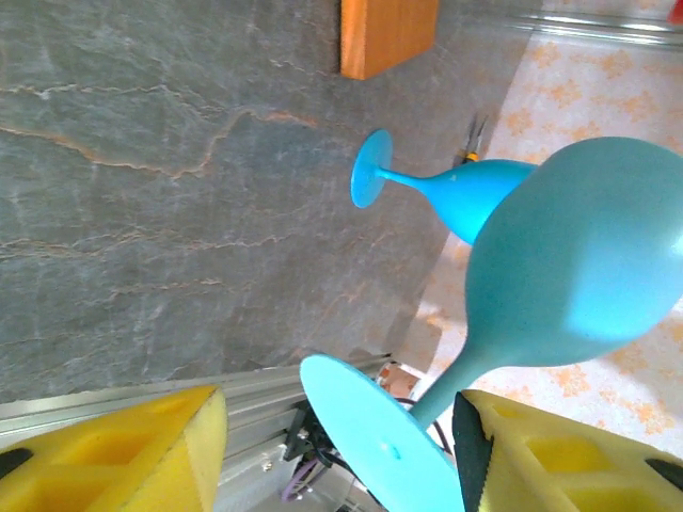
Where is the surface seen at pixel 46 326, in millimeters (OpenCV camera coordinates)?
(-124, 30, 178)

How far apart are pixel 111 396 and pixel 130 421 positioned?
0.17 meters

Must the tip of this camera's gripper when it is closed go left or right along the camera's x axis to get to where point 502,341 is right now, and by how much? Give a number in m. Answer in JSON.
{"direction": "right", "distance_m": 0.057}

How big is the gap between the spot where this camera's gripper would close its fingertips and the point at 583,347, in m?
0.10

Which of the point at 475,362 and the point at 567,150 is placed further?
the point at 567,150

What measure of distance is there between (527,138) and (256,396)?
0.72m

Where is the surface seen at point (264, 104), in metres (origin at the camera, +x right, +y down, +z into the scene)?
(-0.042, -0.089, 0.243)

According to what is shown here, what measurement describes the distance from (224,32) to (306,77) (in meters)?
0.07

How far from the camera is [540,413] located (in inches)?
3.01

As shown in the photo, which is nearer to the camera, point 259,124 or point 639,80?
point 259,124

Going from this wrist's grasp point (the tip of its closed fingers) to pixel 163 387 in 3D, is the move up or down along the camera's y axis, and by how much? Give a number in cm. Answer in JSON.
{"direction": "down", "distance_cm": 4.6}

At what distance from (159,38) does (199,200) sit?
0.261 ft

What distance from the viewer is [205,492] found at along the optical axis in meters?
0.08

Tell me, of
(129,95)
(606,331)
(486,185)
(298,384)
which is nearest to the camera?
(606,331)

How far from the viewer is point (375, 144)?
0.38 metres

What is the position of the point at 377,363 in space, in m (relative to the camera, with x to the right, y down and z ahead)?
(0.066, 0.171, 0.678)

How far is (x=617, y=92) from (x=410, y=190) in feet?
1.78

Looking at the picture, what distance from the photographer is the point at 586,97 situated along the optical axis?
78.4cm

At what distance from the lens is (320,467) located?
572 mm

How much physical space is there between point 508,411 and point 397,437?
0.05m

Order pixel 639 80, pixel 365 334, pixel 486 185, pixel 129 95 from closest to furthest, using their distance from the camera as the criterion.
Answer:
pixel 129 95, pixel 486 185, pixel 365 334, pixel 639 80

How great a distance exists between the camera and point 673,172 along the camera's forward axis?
6.44 inches

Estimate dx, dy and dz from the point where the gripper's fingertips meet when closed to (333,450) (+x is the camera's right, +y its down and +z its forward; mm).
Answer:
(-5, 212, 438)

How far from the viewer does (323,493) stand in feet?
2.20

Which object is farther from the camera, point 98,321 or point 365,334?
point 365,334

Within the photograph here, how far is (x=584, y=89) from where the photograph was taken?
788 mm

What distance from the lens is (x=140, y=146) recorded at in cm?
18.6
